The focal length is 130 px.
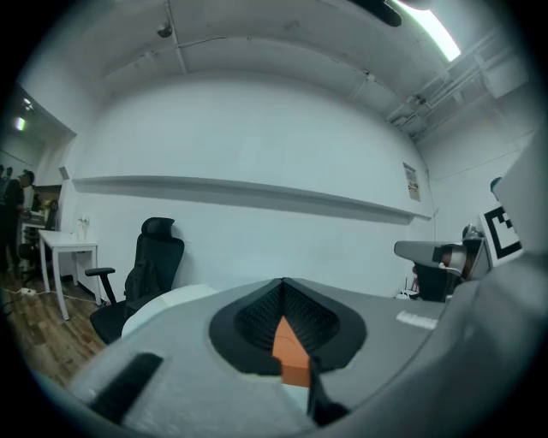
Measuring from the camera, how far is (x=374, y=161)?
3.929ft

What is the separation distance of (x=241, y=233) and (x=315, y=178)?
749 millimetres

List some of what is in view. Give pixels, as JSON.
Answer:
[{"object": "orange box", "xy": [291, 352]}]

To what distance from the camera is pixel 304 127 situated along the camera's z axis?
3.506 feet

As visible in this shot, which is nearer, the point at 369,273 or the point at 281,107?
the point at 281,107

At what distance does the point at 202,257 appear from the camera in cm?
93.1

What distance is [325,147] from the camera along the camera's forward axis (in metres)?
1.08

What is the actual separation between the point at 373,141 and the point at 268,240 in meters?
1.73

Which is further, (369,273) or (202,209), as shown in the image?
(369,273)

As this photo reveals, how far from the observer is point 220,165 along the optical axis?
88.9cm

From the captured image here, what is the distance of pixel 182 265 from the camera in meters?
0.89

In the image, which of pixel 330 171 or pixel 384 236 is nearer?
pixel 330 171

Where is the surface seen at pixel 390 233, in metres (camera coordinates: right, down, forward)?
(1.446, 0.206, 1.318)

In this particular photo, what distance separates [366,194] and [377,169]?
0.41 m

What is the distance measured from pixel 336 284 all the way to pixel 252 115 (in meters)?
1.78

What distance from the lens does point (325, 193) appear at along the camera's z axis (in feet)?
3.37

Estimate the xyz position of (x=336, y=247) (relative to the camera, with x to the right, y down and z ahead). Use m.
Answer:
(0.564, 0.284, 1.148)

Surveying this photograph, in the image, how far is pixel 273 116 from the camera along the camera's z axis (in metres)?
1.02
